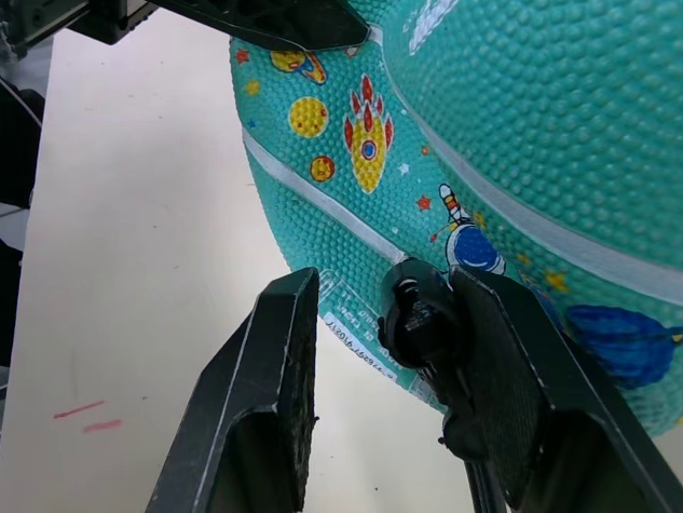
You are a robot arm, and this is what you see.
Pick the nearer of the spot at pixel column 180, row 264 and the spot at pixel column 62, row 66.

The spot at pixel column 180, row 264.

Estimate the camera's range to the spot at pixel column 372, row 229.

0.132 m.

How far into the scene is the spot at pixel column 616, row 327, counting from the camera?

0.068 m.

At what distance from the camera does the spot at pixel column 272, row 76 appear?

0.138 m.

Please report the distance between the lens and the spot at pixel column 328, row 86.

0.136 m.

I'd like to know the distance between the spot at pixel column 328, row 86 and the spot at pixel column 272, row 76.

0.019 m.

